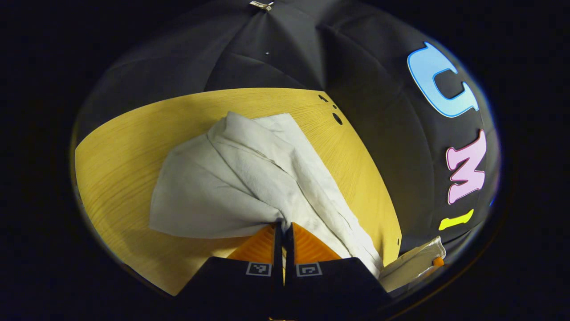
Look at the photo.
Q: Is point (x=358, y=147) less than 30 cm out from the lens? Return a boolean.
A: False
